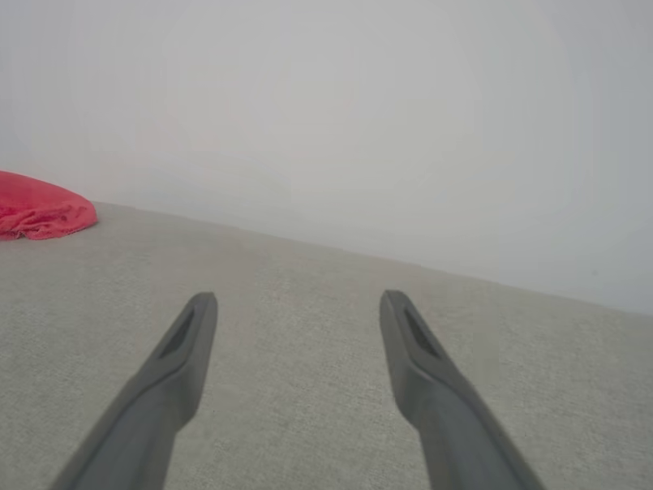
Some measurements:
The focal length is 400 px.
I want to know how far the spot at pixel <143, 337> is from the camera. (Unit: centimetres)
Approximately 31.4 cm.
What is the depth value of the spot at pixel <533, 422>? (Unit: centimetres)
Approximately 27.0 cm.
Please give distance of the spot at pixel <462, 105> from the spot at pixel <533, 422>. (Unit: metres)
Approximately 0.370 m.
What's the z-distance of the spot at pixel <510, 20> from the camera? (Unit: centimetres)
Approximately 44.9 cm.
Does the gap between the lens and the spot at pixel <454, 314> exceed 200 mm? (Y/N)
Y.
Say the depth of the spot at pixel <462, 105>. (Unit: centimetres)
Approximately 50.4 cm.
